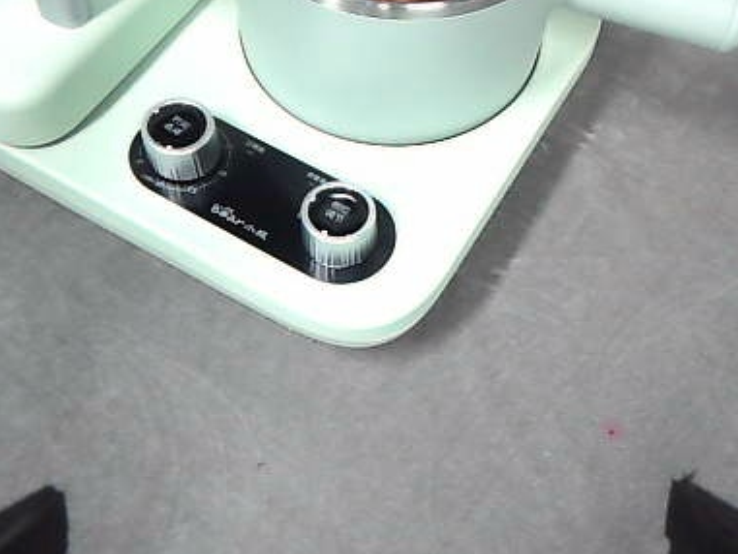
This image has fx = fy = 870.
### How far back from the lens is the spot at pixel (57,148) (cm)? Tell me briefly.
Along the camera's viewing axis, the spot at pixel (57,148) is 40.9 cm out.

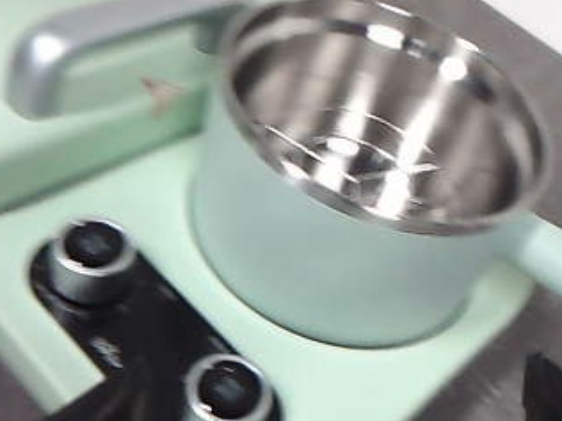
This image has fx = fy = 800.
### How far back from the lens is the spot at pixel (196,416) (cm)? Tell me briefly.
Along the camera's viewing axis, the spot at pixel (196,416) is 30.4 cm out.

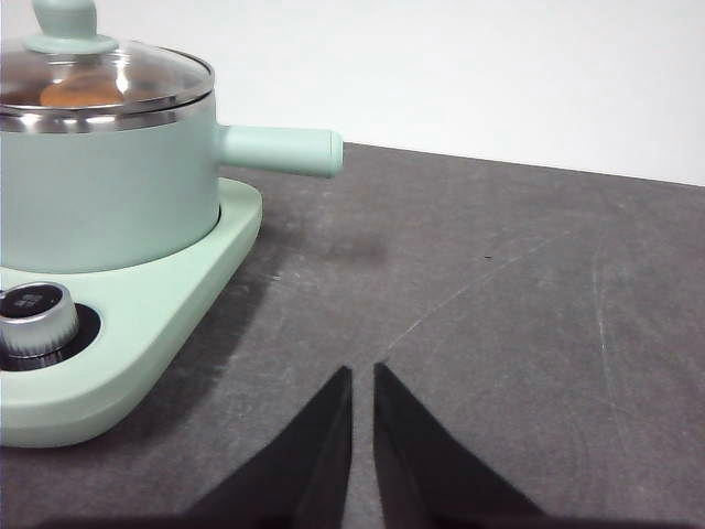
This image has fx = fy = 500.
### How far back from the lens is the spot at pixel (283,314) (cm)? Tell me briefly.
Along the camera's viewing axis, the spot at pixel (283,314) is 35.5 cm out.

